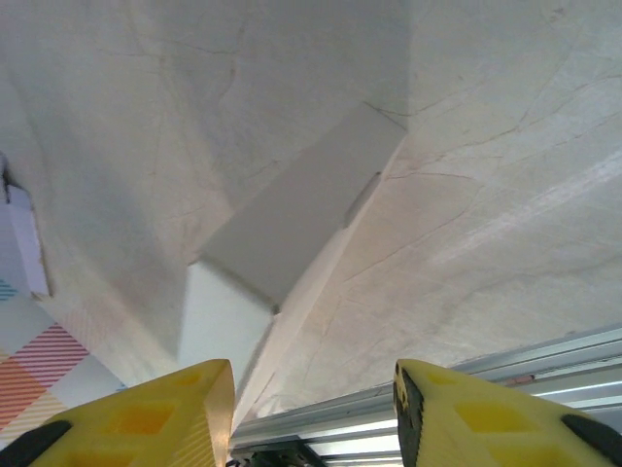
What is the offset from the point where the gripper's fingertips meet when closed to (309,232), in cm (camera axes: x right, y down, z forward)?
(-0.1, -3.6, 3.2)

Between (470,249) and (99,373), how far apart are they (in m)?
0.761

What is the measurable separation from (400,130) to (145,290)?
35.5cm

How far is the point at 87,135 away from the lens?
0.321 m

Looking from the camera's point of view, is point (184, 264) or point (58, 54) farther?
point (184, 264)

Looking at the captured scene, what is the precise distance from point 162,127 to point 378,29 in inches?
6.67

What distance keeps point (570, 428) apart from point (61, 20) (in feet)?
1.122

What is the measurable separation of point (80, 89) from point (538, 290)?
0.343 m

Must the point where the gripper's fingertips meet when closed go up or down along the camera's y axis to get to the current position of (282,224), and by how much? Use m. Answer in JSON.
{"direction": "up", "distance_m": 0.038}

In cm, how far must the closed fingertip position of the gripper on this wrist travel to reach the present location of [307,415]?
36.1

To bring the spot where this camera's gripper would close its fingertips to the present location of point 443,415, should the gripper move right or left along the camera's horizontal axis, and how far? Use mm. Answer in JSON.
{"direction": "right", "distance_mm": 22}

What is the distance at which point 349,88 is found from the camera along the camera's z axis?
191 millimetres

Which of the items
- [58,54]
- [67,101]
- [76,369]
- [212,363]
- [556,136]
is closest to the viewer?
[212,363]

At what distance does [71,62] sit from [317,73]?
20.4 centimetres

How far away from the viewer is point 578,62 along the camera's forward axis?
0.143 m

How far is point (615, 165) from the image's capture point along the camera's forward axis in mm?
155

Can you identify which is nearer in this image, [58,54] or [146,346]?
[58,54]

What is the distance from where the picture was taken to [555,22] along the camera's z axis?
0.140 m

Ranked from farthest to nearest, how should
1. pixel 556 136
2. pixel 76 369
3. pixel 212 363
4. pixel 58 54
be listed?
pixel 76 369 → pixel 58 54 → pixel 556 136 → pixel 212 363

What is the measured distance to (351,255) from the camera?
0.252 m

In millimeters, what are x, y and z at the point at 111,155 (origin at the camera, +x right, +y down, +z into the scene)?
(-165, -67, 320)

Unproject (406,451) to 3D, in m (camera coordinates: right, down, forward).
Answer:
(0.022, 0.048, 0.084)

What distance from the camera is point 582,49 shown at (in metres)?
0.141

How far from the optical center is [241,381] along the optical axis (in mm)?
138

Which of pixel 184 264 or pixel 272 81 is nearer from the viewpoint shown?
pixel 272 81

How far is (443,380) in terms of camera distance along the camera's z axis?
0.253 feet

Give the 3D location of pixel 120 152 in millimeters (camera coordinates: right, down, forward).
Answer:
(-153, -68, 312)
